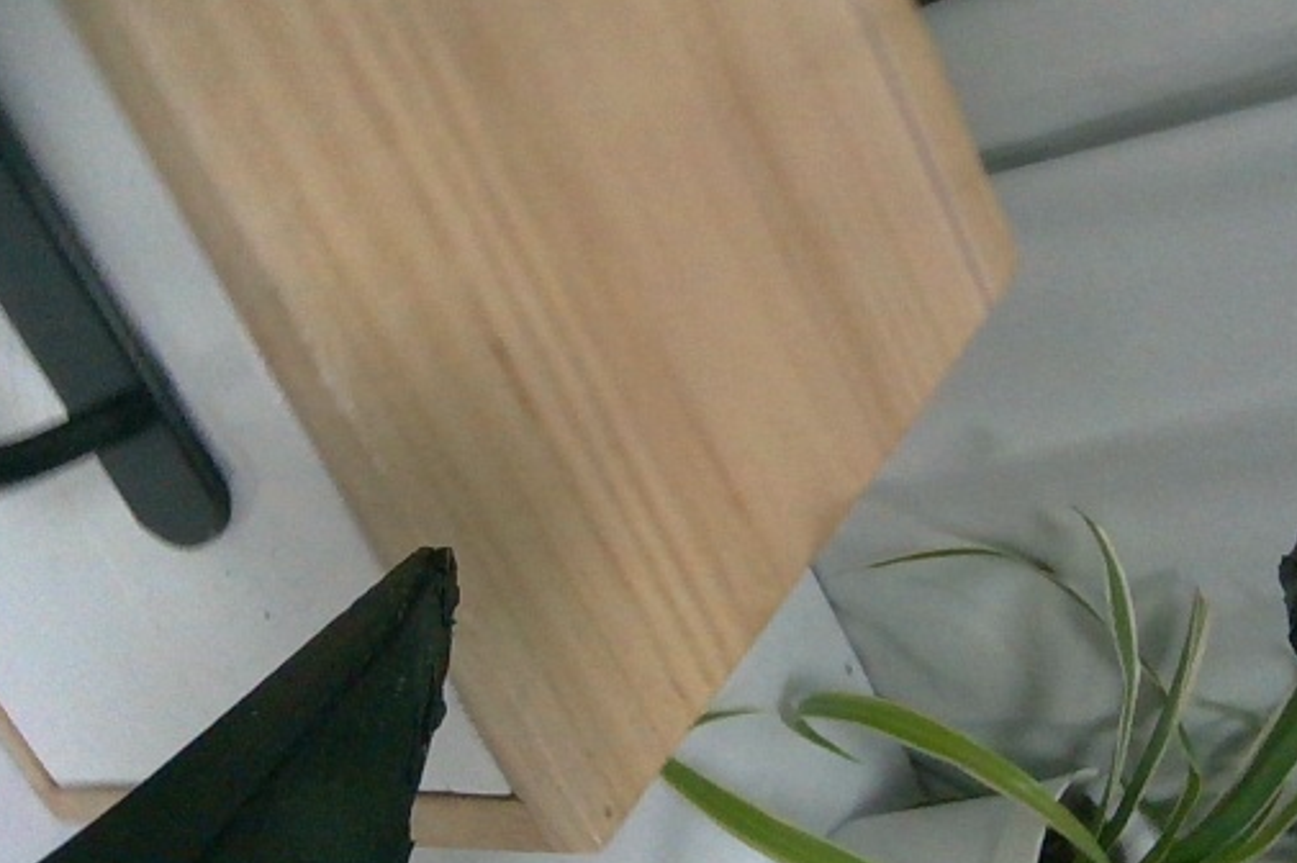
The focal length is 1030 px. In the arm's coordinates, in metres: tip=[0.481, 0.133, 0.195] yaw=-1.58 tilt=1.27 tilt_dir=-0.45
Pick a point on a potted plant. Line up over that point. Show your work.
Potted plant: at (1074, 854)
Spot straight below the gripper: (436, 634)
Gap right in the picture ≈ 0.385 m
Gap up in the picture ≈ -0.010 m
Picture right, in the arm's axes = (cos(yaw), sin(yaw)) = (cos(-1.58), sin(-1.58)) = (-0.009, -1.000)
Picture up, in the arm's axes = (-sin(yaw), cos(yaw)) = (1.000, -0.009)
Move = gap right * picture right + gap up * picture up = 0.385 * (-0.009, -1.000) + (-0.010) * (1.000, -0.009) = (-0.013, -0.385) m
Target = tip + move = (0.481, 0.133) + (-0.013, -0.385) = (0.468, -0.252) m
Distance to move = sqrt((-0.013)^2 + (-0.385)^2) = 0.385 m
Lined up already (within 0.02 m)? 0.385 >= 0.02, so no
